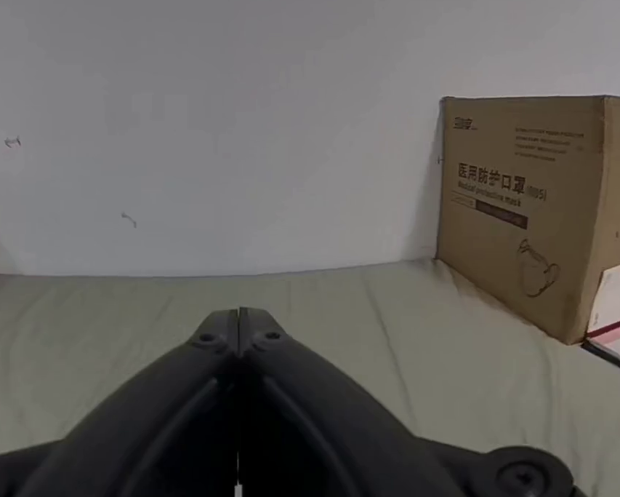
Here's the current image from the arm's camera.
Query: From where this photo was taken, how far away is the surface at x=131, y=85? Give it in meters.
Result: 0.940
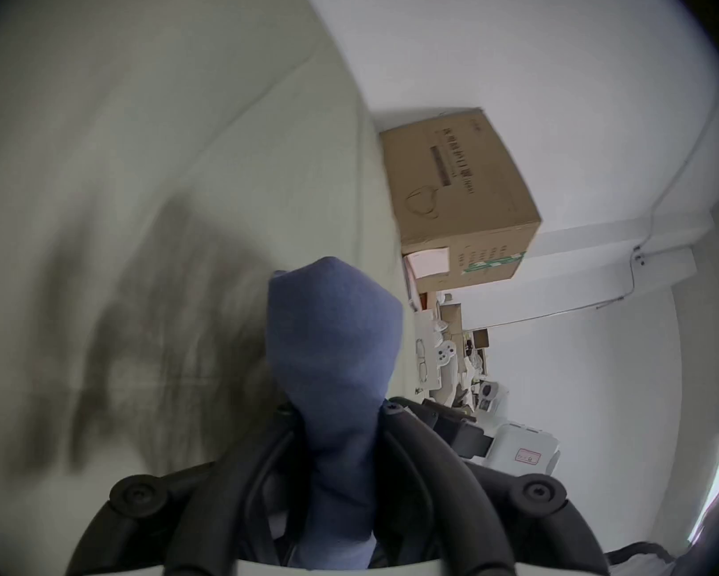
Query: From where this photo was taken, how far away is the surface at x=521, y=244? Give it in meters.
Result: 0.810
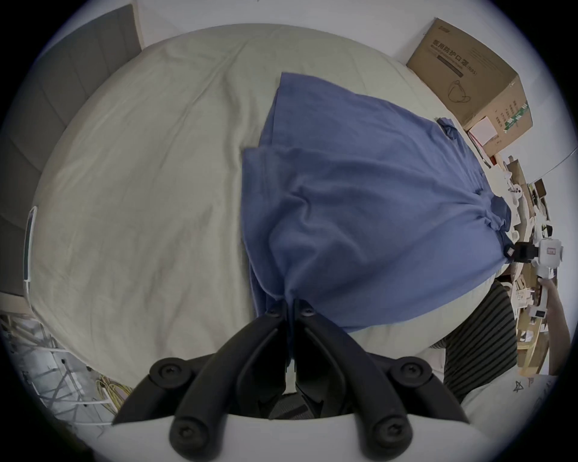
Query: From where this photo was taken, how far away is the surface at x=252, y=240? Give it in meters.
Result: 0.133
